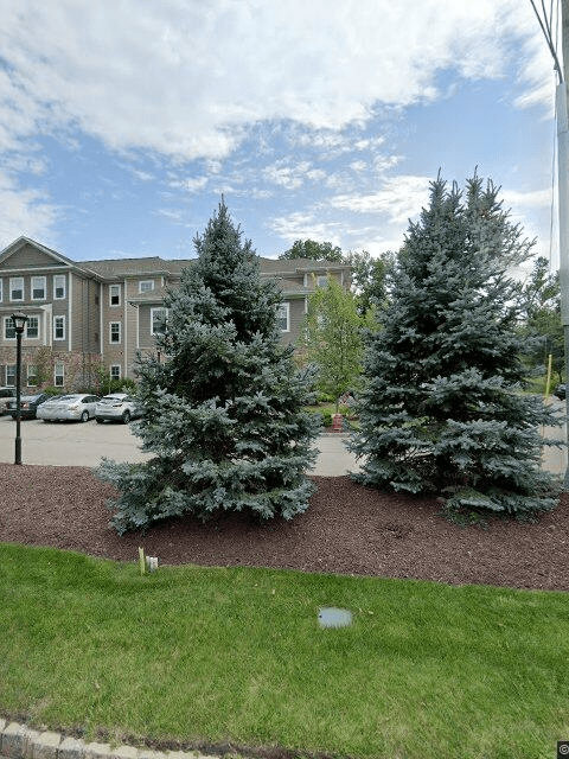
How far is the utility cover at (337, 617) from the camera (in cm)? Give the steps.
Edges: (317, 617), (352, 617)
Physical span ≈ 26.5 cm
Span in the image = 352 - 317 = 35 px
Focal length ≈ 440 px
Depth = focal length · physical span / span in the image = 440 · 26.5 / 35 = 333.1 cm
